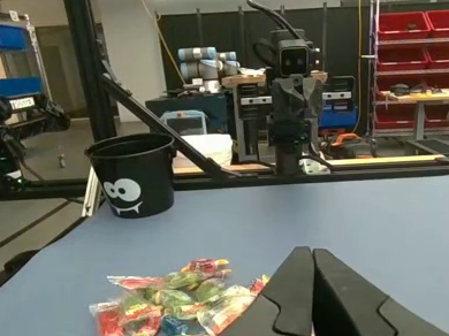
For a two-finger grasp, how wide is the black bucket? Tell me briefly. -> I'd put it at 11.6 cm.
